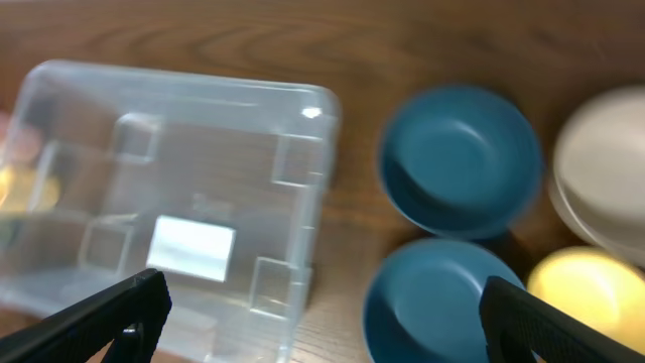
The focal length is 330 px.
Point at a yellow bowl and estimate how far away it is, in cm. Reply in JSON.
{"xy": [581, 280], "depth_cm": 35.7}
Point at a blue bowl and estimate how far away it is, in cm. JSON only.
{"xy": [460, 159], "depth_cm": 40.6}
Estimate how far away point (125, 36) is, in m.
0.553
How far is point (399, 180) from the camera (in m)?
0.412
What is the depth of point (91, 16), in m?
0.577
